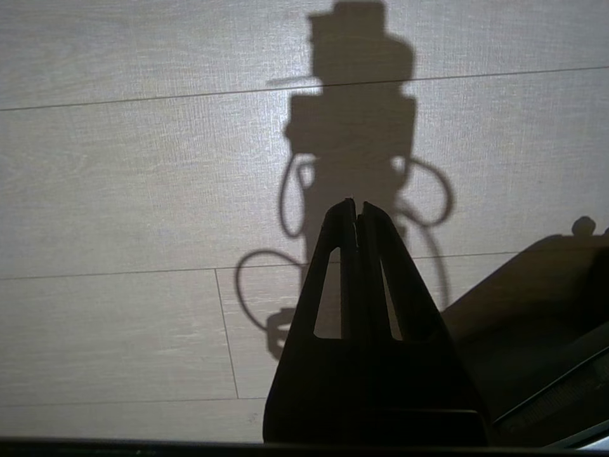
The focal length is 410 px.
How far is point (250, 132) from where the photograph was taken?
440 millimetres

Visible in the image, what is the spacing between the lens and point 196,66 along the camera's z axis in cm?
42.1

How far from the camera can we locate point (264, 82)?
1.385 ft

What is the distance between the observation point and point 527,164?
43.4 centimetres

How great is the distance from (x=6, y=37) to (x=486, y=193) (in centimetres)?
52.3

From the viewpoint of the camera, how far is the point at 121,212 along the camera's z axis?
48.0cm

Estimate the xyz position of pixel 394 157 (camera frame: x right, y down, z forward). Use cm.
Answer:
(9.6, -7.7, 44.0)

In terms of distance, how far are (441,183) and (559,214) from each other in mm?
141

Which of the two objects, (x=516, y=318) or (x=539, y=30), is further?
(x=516, y=318)

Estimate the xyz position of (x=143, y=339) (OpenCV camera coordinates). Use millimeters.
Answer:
(-209, 143, 540)

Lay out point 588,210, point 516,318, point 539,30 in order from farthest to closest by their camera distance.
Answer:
point 516,318
point 588,210
point 539,30

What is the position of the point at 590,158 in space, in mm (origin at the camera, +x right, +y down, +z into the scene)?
(305, -74, 428)

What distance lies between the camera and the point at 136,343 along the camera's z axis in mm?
542

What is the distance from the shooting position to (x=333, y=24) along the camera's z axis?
1.313 ft

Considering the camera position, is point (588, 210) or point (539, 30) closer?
point (539, 30)

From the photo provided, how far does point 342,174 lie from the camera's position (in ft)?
1.47

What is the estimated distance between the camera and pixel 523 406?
0.31 meters

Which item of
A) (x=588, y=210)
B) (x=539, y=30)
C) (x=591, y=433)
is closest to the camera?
(x=591, y=433)

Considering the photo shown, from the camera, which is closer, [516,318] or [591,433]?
[591,433]

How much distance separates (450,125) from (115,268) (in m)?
0.42

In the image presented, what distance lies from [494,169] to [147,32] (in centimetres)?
38.3

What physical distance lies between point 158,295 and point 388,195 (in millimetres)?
303

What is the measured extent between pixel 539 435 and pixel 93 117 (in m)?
0.50
